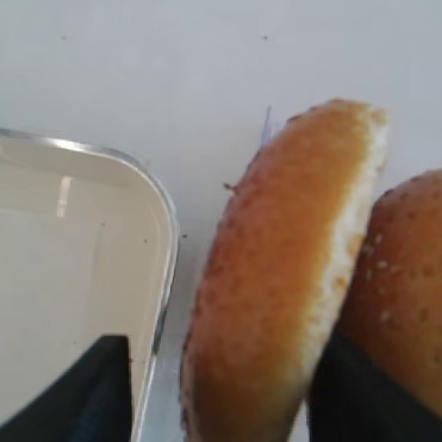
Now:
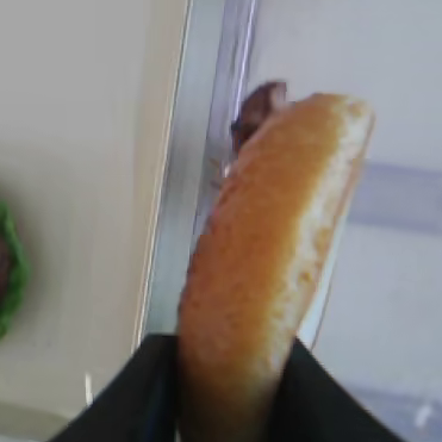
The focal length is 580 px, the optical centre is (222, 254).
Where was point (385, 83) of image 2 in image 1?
out of view
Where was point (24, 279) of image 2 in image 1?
out of view
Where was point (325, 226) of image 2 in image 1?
moved
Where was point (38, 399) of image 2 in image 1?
out of view
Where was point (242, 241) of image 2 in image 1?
moved
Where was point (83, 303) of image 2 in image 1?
out of view
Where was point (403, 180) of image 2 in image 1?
out of view
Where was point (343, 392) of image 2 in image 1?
on the gripper
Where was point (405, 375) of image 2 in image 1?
out of view
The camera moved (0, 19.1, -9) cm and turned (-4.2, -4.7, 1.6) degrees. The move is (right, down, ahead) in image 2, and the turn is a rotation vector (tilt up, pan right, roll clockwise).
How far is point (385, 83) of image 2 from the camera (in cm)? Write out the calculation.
Same point in image 1: out of view, so can't triangulate
Depth by eye ~ 29.7 cm
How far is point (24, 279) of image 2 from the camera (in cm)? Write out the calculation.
Same point in image 1: out of view, so can't triangulate
Depth by eye ~ 32.6 cm
